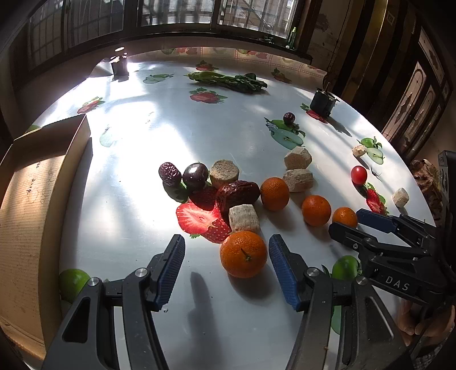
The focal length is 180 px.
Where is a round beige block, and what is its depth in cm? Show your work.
Pixel: (224, 173)
Edges: (210, 178), (236, 165)
Apparent span = sqrt((236 - 210)**2 + (178 - 165)**2) = 29 px
Physical span ~ 2.9 cm
Distance = focal length * physical span / apparent span = 180 * 2.9 / 29 = 18.0 cm
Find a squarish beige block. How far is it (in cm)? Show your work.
Pixel: (244, 218)
Edges: (228, 218), (258, 218)
Apparent span = 258 - 228 = 30 px
Physical span ~ 2.4 cm
Distance = focal length * physical span / apparent span = 180 * 2.4 / 30 = 14.4 cm
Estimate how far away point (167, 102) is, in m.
0.280
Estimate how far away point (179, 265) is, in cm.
10.0
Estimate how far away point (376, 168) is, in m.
0.279
